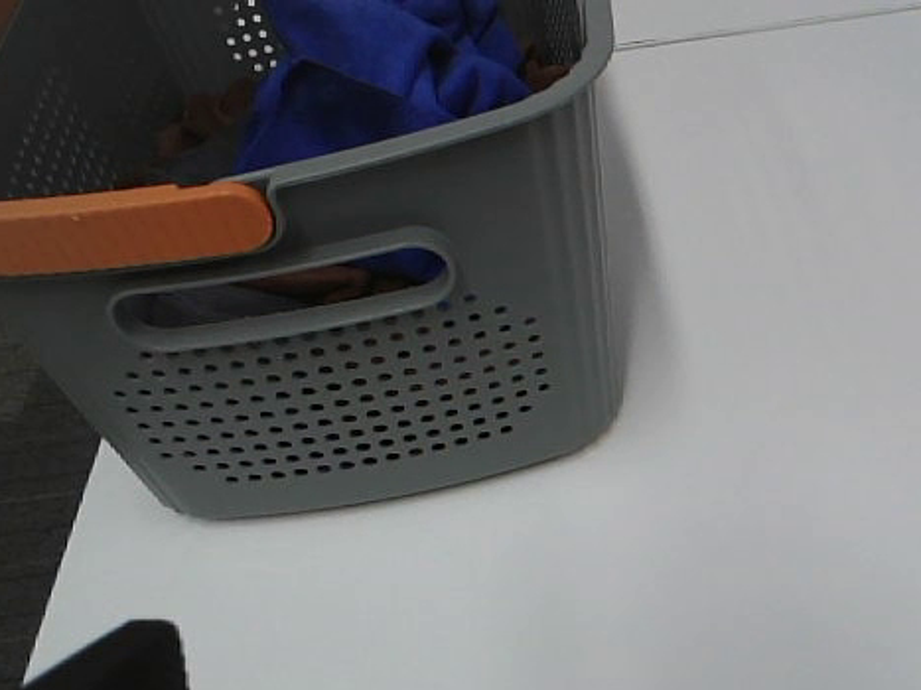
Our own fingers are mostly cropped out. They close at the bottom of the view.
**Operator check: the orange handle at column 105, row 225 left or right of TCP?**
Pretty sure it's left.

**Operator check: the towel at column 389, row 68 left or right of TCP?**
Pretty sure it's left.

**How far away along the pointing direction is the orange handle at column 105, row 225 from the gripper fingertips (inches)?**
The orange handle at column 105, row 225 is 8.2 in ahead.

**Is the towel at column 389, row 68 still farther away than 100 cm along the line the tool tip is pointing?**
No

